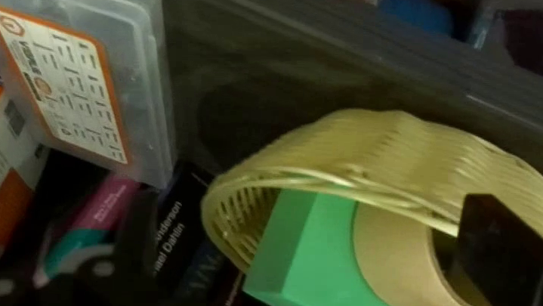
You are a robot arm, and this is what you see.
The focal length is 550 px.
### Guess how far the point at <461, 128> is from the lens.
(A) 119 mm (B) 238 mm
B

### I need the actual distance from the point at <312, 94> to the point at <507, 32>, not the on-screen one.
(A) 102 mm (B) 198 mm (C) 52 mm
B

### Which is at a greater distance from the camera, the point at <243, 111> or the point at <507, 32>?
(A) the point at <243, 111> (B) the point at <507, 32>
B

